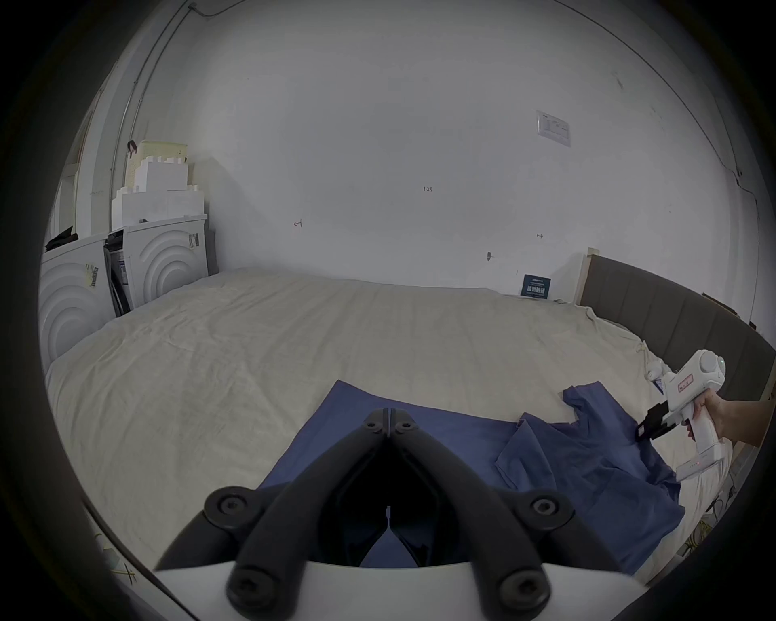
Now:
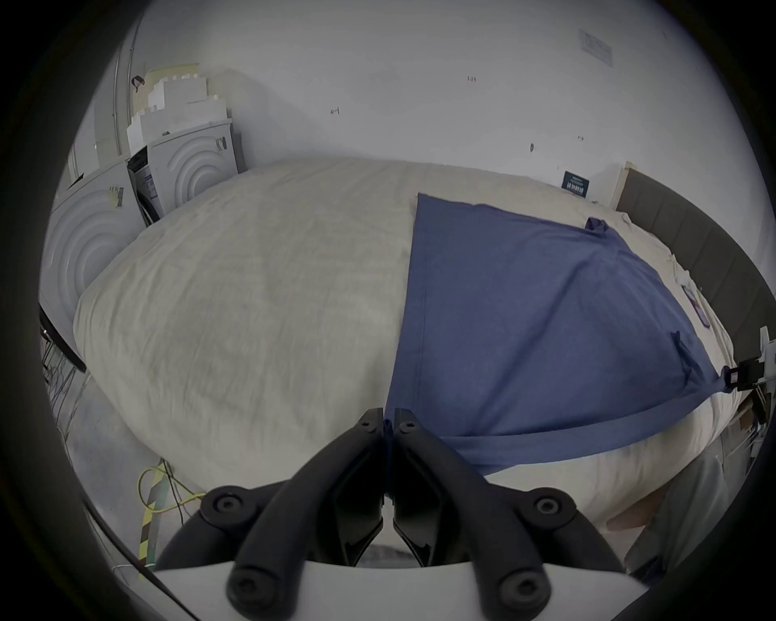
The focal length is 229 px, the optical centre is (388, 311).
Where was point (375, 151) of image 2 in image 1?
[334, 269]
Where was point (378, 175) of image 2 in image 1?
[318, 311]
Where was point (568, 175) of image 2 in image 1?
[527, 278]
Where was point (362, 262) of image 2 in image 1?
[253, 456]
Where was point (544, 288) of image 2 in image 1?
hidden
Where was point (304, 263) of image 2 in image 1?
[208, 443]
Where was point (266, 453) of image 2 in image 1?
out of view
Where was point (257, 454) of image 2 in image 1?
out of view
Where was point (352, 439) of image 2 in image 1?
on the gripper
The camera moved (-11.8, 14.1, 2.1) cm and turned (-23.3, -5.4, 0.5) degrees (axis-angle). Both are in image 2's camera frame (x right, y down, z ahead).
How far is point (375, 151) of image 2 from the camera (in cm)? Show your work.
Match in image 1: (334, 269)
Lens distortion: too large to triangulate
Depth by eye: about 96.0 cm
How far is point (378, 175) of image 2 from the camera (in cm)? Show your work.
Match in image 1: (318, 311)
Lens distortion: too large to triangulate
Depth by eye: about 60.6 cm
